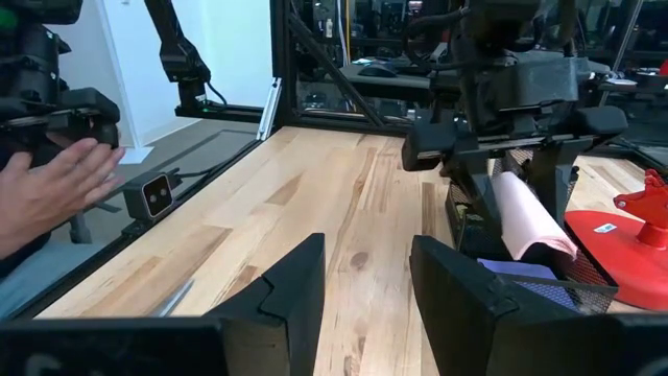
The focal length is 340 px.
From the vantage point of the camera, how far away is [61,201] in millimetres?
376

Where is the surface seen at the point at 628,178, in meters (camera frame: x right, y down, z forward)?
(0.507, -0.019, 0.589)

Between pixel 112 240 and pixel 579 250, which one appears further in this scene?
pixel 112 240

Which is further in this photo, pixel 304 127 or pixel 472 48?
pixel 304 127

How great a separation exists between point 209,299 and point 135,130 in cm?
295.2

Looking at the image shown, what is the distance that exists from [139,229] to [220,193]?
0.383 feet

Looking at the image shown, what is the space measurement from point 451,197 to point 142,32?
10.065ft

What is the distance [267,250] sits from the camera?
1.216ft

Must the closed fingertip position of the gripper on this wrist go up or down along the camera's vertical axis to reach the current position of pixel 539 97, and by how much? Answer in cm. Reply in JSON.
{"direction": "up", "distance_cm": 8.6}

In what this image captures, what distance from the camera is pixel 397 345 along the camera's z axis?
26.8 centimetres

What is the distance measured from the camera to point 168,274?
0.33 meters

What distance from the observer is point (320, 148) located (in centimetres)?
65.9

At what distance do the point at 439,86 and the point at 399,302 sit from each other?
505 mm

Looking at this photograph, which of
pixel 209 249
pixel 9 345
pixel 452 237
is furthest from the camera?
pixel 452 237

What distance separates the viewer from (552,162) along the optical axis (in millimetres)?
290

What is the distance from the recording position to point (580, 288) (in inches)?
10.35

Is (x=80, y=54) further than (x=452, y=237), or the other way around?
(x=80, y=54)

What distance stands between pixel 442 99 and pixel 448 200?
325 mm

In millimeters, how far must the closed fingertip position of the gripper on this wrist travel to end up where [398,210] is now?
355

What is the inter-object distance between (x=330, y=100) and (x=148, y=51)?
2616 millimetres

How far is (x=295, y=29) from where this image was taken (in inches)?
27.32

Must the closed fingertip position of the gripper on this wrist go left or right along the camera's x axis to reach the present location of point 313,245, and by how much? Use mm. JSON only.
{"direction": "left", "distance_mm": 18}

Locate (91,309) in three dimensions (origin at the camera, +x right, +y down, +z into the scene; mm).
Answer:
(-214, 103, 287)

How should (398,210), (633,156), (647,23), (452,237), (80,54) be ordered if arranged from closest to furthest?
(452,237), (398,210), (633,156), (80,54), (647,23)

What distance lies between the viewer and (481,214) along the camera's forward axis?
0.30 meters

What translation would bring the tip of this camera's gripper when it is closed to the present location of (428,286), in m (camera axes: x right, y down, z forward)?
(0.012, 0.007, -0.021)

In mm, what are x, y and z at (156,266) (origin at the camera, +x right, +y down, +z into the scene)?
(-185, 78, 338)
